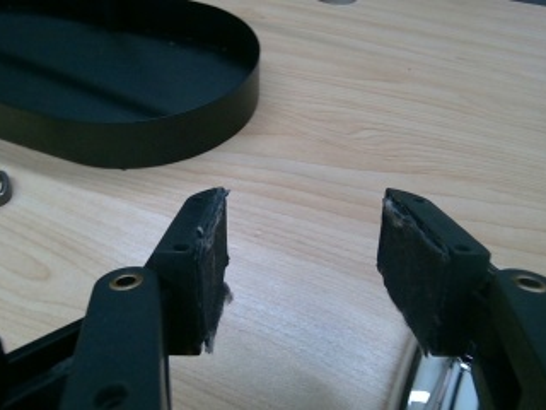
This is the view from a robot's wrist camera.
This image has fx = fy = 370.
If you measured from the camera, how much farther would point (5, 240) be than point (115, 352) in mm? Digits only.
113
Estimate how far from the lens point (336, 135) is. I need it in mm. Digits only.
226
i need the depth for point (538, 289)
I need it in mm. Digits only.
66
